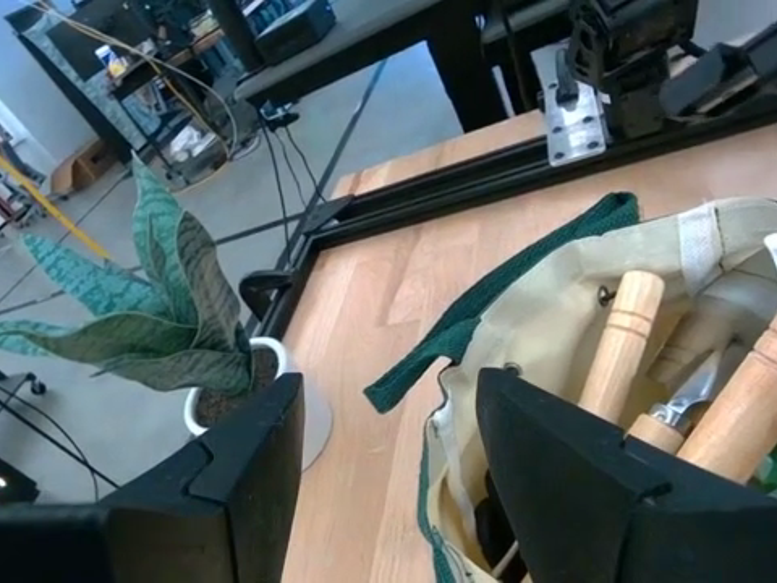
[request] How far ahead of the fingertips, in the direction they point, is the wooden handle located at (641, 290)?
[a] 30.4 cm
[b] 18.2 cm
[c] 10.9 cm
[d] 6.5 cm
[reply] c
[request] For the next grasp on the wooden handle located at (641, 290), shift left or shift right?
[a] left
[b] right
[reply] b
